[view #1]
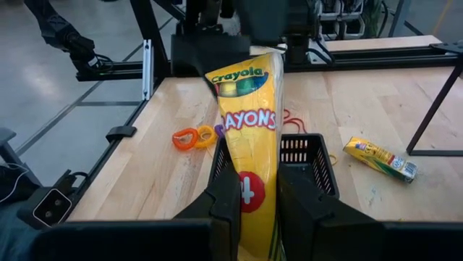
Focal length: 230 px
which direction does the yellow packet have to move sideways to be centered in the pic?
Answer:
Left.
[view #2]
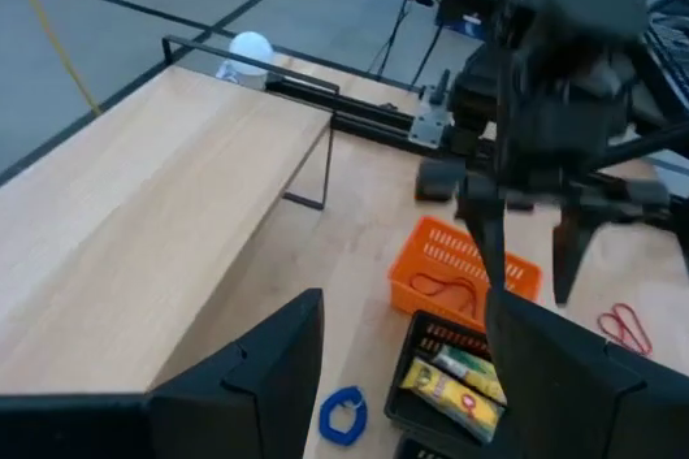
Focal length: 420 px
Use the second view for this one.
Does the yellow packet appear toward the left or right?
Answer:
Right.
